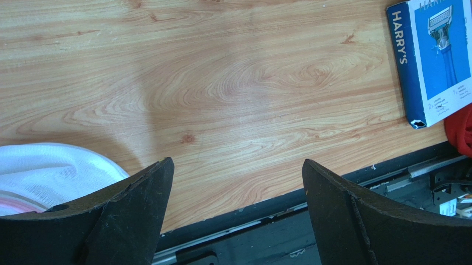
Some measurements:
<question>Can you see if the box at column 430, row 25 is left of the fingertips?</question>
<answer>No</answer>
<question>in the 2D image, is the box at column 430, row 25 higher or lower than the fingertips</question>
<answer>Higher</answer>
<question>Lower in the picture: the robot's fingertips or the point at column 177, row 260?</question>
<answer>The point at column 177, row 260</answer>
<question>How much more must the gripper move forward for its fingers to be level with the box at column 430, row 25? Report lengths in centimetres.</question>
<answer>25.5 centimetres</answer>
